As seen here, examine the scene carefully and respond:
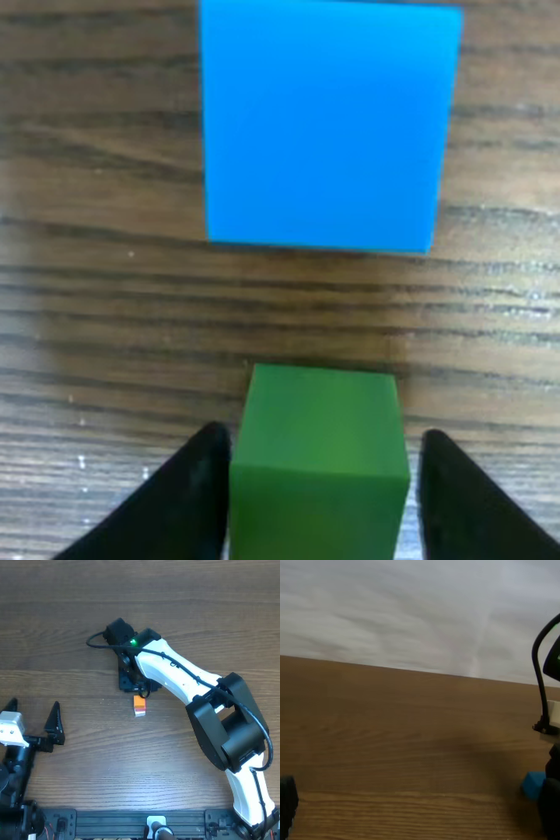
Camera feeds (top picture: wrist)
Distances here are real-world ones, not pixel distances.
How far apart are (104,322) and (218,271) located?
23mm

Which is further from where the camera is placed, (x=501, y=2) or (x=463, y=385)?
(x=463, y=385)

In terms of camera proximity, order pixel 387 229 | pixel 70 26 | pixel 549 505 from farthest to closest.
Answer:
pixel 549 505 → pixel 70 26 → pixel 387 229

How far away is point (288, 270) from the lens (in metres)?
0.093

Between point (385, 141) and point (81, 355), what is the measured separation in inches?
2.84

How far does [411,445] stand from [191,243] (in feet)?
0.187

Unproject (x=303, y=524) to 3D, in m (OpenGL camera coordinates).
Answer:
(0.004, -0.035, -0.079)

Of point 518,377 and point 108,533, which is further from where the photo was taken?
point 518,377

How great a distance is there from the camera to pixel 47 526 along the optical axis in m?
0.121

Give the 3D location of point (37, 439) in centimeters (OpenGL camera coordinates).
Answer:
(-4.8, -3.2, -11.2)

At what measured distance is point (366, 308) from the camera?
95 mm

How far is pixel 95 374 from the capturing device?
0.344ft

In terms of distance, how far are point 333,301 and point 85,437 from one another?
0.057 m

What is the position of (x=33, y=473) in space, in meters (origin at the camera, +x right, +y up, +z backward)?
(-0.050, -0.040, -0.115)

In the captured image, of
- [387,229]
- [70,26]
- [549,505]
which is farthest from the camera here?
[549,505]

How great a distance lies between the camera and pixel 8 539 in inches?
4.86

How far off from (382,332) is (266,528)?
0.132 feet

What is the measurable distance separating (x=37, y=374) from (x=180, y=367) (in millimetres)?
27

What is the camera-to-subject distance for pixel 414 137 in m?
0.056

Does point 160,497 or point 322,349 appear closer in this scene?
point 160,497

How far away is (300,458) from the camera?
7.9 centimetres

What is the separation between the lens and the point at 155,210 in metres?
0.091

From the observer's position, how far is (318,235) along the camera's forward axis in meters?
0.061
